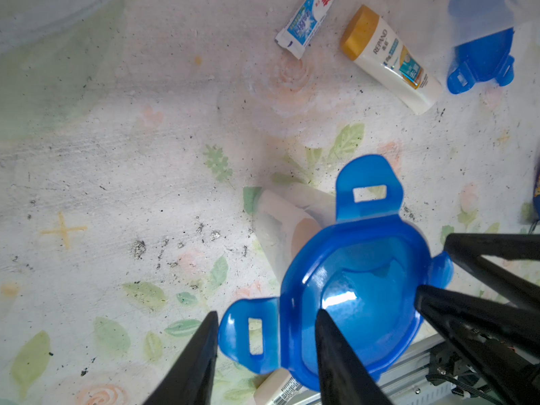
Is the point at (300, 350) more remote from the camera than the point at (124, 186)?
no
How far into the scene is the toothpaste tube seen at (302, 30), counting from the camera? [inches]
8.0
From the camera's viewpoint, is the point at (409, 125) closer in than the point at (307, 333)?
no
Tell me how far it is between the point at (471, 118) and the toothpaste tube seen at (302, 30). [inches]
10.2
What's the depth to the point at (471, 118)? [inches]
11.7
